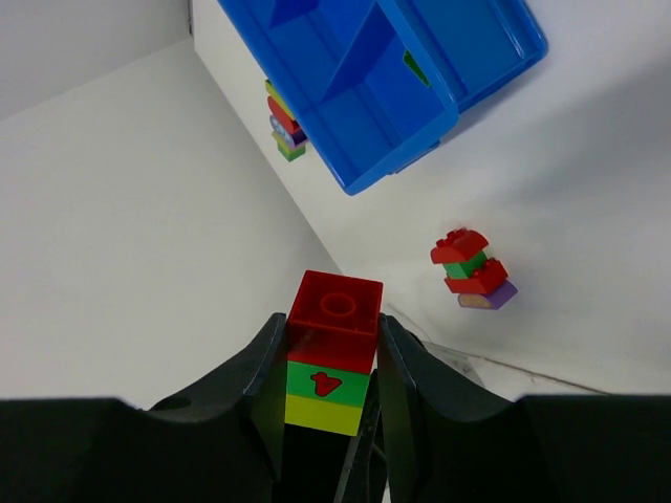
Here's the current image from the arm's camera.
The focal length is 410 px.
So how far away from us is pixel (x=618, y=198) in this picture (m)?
about 0.262 m
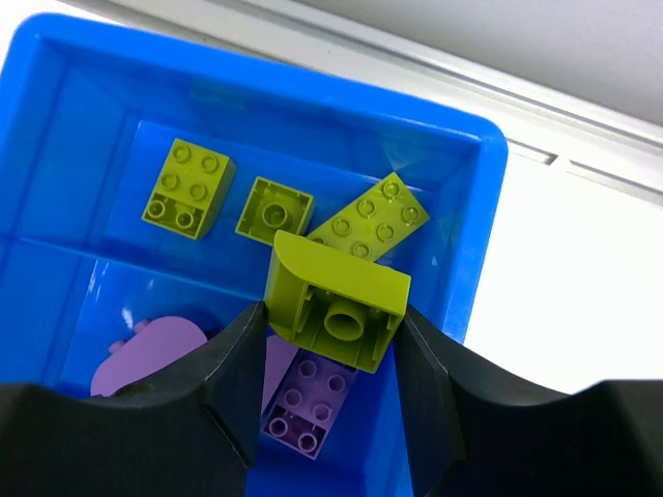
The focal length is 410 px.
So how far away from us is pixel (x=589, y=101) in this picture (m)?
about 0.259 m
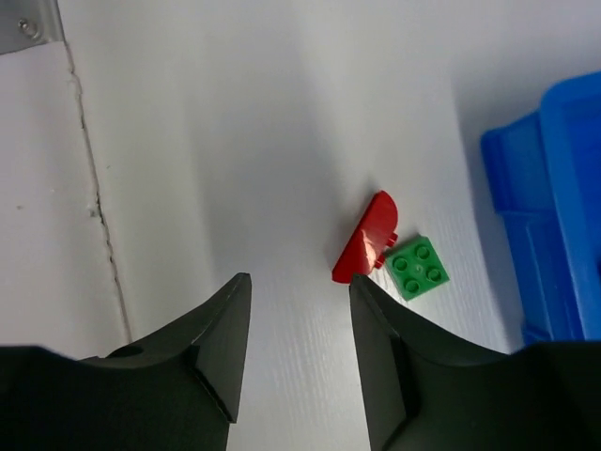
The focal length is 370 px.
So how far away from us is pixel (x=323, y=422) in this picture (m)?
about 0.260 m
